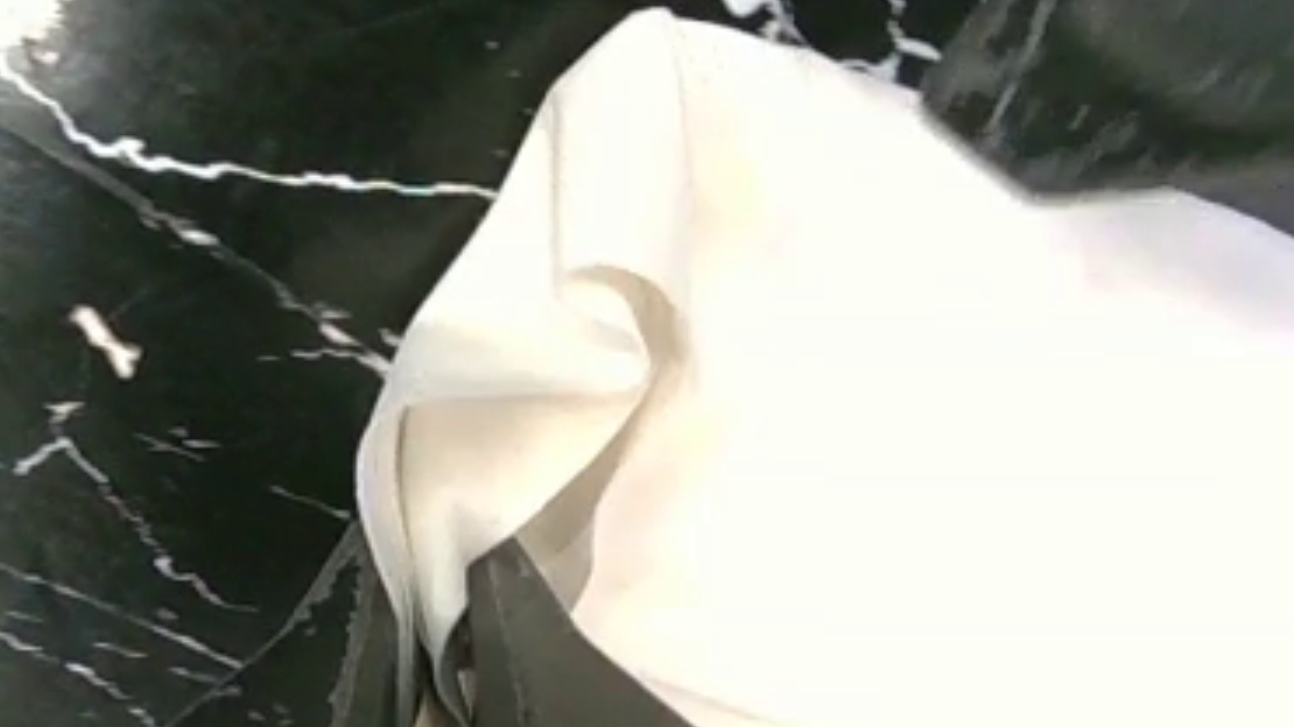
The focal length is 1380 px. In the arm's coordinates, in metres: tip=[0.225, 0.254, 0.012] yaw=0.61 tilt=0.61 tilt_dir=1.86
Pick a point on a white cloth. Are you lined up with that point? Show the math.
White cloth: pixel (942, 480)
Where the gripper would land, going straight down: (431, 549)
Gap right in the image ≈ 0.061 m
Gap up in the image ≈ 0.003 m
Image right, in the arm's axes = (cos(yaw), sin(yaw)) = (cos(0.61), sin(0.61)) = (0.820, 0.573)
Image up, in the arm's axes = (-sin(yaw), cos(yaw)) = (-0.573, 0.820)
Move = gap right * image right + gap up * image up = 0.061 * (0.820, 0.573) + 0.003 * (-0.573, 0.820) = (0.048, 0.037) m
New position = tip + move = (0.225, 0.254) + (0.048, 0.037) = (0.273, 0.291) m
Distance to move = sqrt(0.048^2 + 0.037^2) = 0.061 m
Lined up (within 0.02 m)? 0.061 >= 0.02, so no
